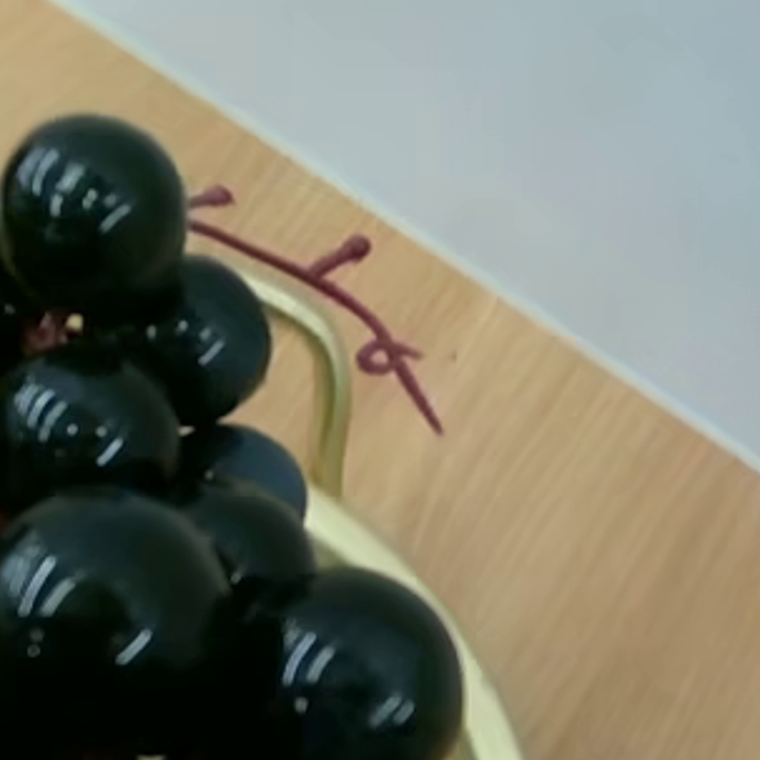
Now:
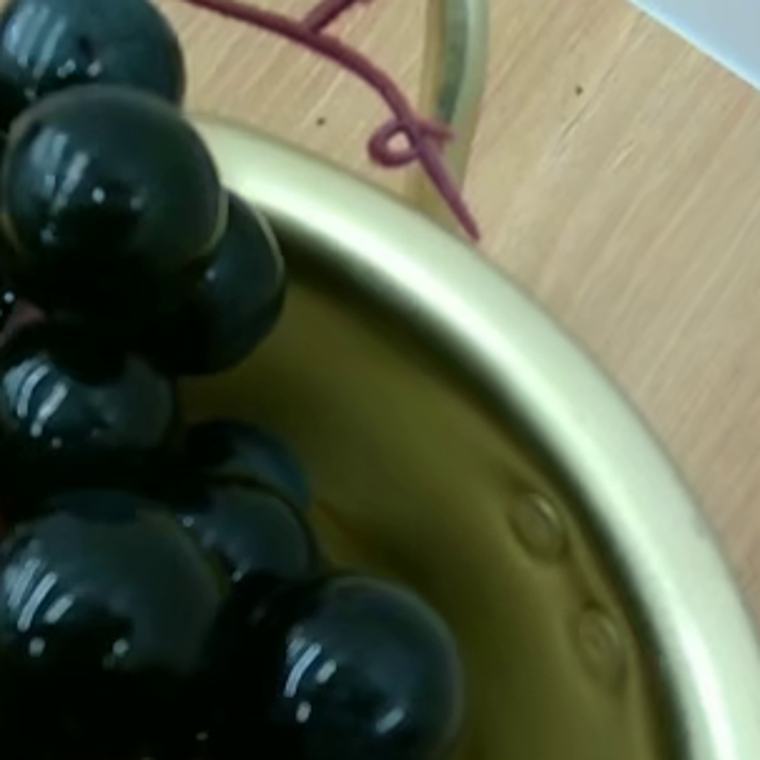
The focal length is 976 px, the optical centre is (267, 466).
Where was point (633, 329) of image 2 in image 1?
[495, 533]
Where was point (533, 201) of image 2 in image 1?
[420, 440]
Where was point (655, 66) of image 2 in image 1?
[510, 338]
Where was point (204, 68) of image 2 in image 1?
hidden
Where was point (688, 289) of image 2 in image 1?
[535, 503]
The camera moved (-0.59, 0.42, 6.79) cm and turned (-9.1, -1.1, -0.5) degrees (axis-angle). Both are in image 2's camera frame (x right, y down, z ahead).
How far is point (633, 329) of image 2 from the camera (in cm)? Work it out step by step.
In image 1: (495, 533)
Lens distortion: small
Corrected for the turn = (495, 533) rotated by (9.1, 1.1, 0.5) degrees = (515, 380)
Shift in x = 515 - 633 = -118 px
Pixels from centre = 515 - 267 = 248 px
Depth = (focal length × move right - pixels from centre × move ahead) / shift = (976 × (-0.59) - 248 × 6.79) / (-118) = (-575.84 - 1683.92) / (-118) = -2259.76 / (-118) = 19.2 cm
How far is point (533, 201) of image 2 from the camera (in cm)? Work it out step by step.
In image 1: (420, 440)
Lens distortion: small
Corrected for the turn = (420, 440) rotated by (9.1, 1.1, 0.5) degrees = (443, 284)
Shift in x = 443 - 533 = -90 px
Pixels from centre = 443 - 267 = 176 px
Depth = (focal length × move right - pixels from centre × move ahead) / shift = (976 × (-0.59) - 176 × 6.79) / (-90) = (-575.84 - 1195.04) / (-90) = -1770.88 / (-90) = 19.7 cm
